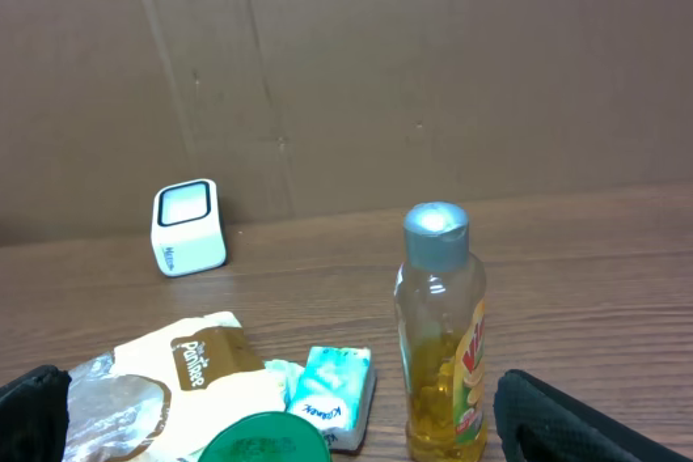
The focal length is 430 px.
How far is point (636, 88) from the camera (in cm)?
48.8
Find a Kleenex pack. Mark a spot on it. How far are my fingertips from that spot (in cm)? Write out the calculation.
Where the fingertips would meet: at (291, 389), depth ≈ 9.5 cm
Kleenex pack: at (332, 398), depth ≈ 29.0 cm
Ahead = object depth − fingertip depth = 29.0 − 9.5 = 19.5 cm
Right of the fingertips ≈ 2.7 cm
Down from the fingertips ≈ 7.8 cm
Total distance = √(ahead² + right² + down²) = √(19.5² + 2.7² + 7.8²) = 21.2 cm
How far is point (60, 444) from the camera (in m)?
0.09
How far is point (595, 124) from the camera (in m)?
0.52
